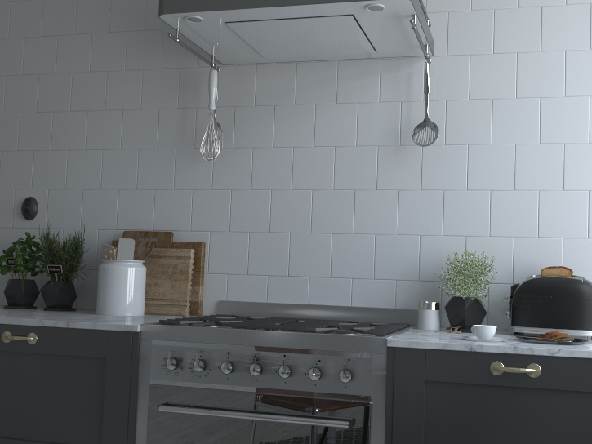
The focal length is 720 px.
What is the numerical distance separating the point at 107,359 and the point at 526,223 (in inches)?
58.4

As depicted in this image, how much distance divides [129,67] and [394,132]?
3.82 feet

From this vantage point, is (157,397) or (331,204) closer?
(157,397)

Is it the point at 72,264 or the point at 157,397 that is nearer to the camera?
the point at 157,397

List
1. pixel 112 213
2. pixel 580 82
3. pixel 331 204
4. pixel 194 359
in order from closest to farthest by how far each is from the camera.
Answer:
pixel 194 359 → pixel 580 82 → pixel 331 204 → pixel 112 213

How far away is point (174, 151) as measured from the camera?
2969 mm

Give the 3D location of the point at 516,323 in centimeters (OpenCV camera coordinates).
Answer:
(71, 33, 231)

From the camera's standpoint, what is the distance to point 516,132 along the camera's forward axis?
8.41 feet

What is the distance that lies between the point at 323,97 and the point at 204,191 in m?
0.60

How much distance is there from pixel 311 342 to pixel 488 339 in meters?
0.51

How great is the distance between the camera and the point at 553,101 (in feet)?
8.31

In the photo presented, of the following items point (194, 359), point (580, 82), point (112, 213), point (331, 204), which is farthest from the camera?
point (112, 213)

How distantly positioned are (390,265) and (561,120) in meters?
0.80

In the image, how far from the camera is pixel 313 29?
245 cm

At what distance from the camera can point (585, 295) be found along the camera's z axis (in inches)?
87.8

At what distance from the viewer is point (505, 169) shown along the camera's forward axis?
2.56 m

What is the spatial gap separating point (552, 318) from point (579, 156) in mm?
613

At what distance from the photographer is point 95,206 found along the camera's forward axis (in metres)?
3.06

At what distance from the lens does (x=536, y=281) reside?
2303 mm

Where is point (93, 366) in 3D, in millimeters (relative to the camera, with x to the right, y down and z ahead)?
(-637, 455, 2312)

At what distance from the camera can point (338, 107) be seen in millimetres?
2773

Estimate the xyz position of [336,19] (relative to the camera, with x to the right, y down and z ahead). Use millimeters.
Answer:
(132, -654, 2339)

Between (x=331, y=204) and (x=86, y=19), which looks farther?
(x=86, y=19)
